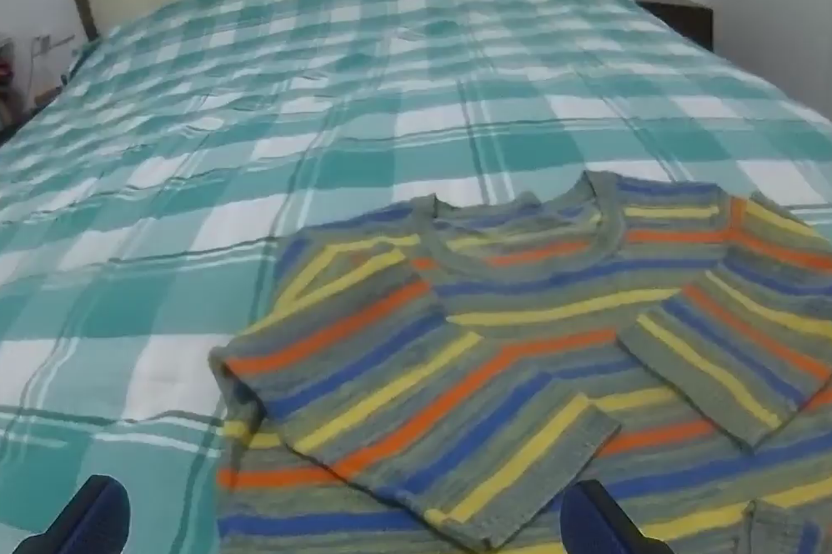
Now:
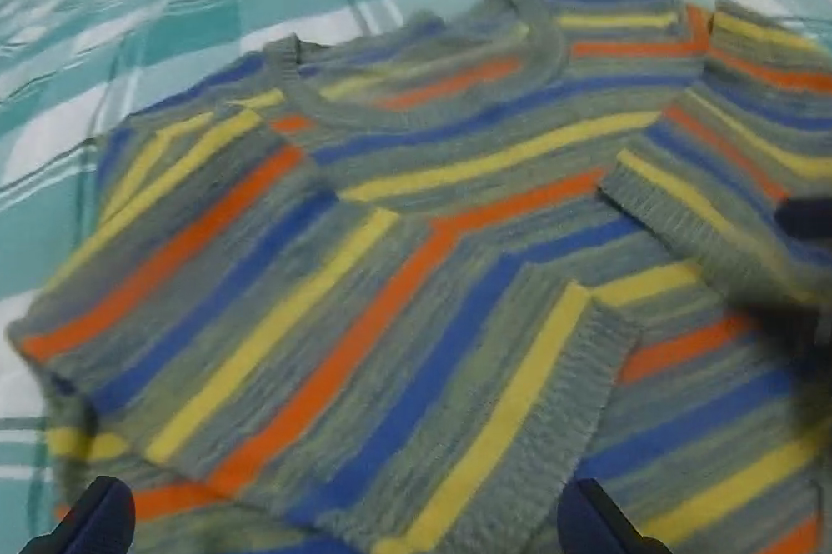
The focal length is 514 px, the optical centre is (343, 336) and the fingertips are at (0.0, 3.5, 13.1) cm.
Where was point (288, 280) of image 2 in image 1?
[405, 365]
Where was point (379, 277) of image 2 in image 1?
[462, 372]
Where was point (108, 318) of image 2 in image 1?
[287, 360]
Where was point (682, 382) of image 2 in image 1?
[644, 458]
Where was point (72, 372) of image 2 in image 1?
[256, 387]
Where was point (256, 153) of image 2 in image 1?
[398, 280]
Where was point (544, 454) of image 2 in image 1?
[538, 485]
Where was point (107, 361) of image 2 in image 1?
[278, 387]
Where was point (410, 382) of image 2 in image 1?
[467, 434]
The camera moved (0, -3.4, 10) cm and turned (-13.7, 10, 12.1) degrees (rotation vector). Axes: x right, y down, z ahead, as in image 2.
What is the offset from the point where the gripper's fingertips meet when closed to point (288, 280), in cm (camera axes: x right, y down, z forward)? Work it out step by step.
Same point in image 1: (405, 365)
Lens distortion: small
Without the rotation = (405, 365) rotated by (13.7, -10, -12.1) degrees = (307, 237)
Parallax in y = 237 - 280 = -43 px
Pixels from centre = 237 - 336 = -99 px
Depth = (focal length * move down - pixels from centre * move ahead) / parallax = (514 * (-3.4) - (-99) * 10) / (-43) = (-1747.6 - (-990)) / (-43) = -757.6 / (-43) = 17.6 cm
Right of the camera = (x - centre x) * depth / focal length = (288 - 343) * 17.6 / 514 = -1.9 cm
Down from the camera = (y - centre y) * depth / focal length = (280 - 336) * 17.6 / 514 = -1.9 cm
From the fingertips = (right, down, depth) - fingertips = (-1.9, -1.9, 17.6) - (0.0, 3.5, 13.1) = (-1.9, -5.4, 4.5) cm
Would closing now pinch that exact spot? no
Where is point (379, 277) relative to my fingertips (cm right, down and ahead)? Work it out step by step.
Same point in image 1: (462, 372)
Lens distortion: small
Without the rotation = (462, 372) rotated by (13.7, -10, -12.1) degrees = (364, 233)
Parallax in y = 233 - 277 = -44 px
Pixels from centre = 233 - 336 = -103 px
Depth = (focal length * move down - pixels from centre * move ahead) / parallax = (514 * (-3.4) - (-103) * 10) / (-44) = (-1747.6 - (-1030)) / (-44) = -717.6 / (-44) = 16.3 cm
Right of the camera = (x - centre x) * depth / focal length = (379 - 343) * 16.3 / 514 = 1.1 cm
Down from the camera = (y - centre y) * depth / focal length = (277 - 336) * 16.3 / 514 = -1.9 cm
From the fingertips = (right, down, depth) - fingertips = (1.1, -1.9, 16.3) - (0.0, 3.5, 13.1) = (1.1, -5.4, 3.2) cm
Would closing now pinch that exact spot? no
